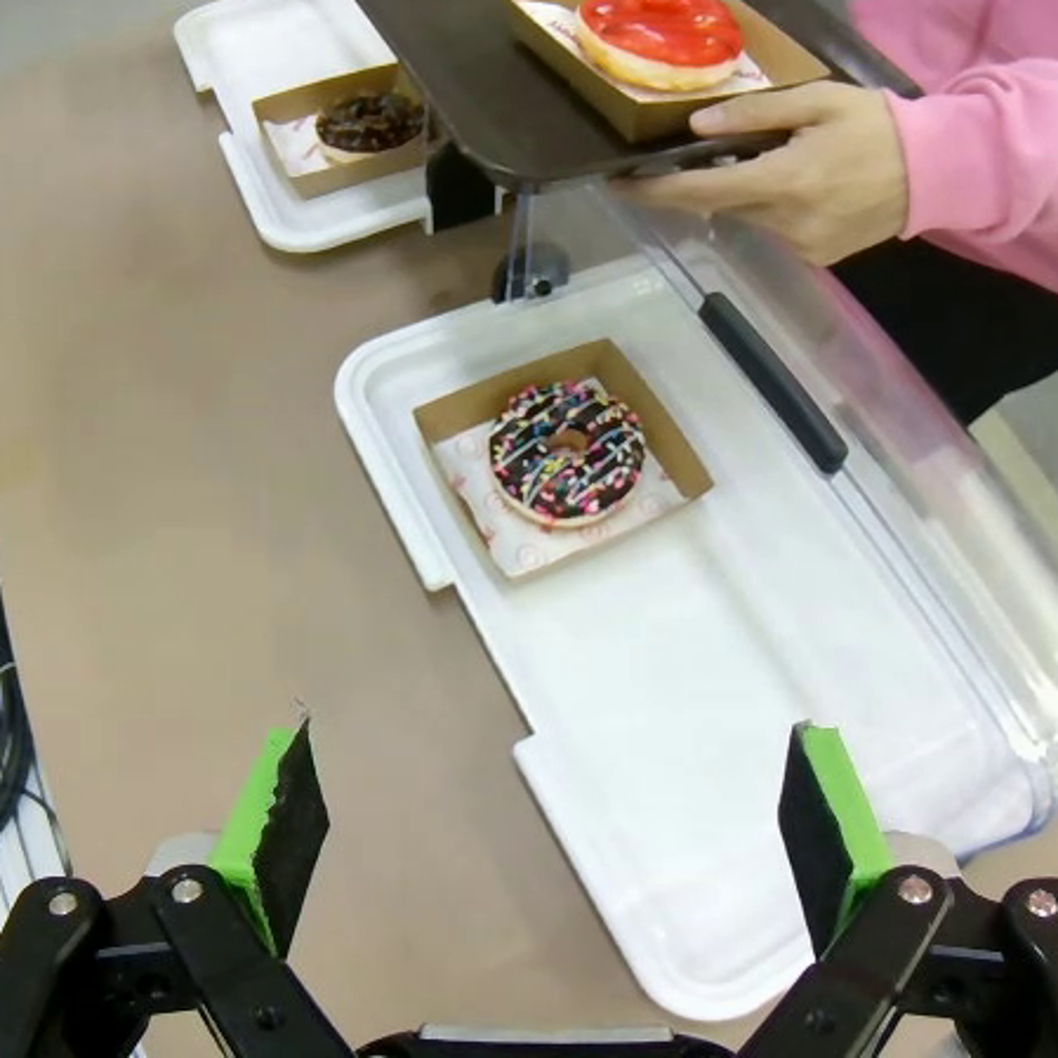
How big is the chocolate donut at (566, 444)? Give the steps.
Physical span: about 9.2 cm
Edges: (488, 454), (644, 454)
Span in the image = 644 - 488 = 156 px
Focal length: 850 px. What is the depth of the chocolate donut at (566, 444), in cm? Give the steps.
Depth = focal length * physical span / span in the image = 850 * 9.2 / 156 = 50.1 cm
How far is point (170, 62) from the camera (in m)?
0.762
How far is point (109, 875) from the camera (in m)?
0.402
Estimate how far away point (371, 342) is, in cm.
54.8
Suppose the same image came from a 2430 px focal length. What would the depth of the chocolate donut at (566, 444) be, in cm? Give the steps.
Depth = focal length * physical span / span in the image = 2430 * 9.2 / 156 = 143.3 cm
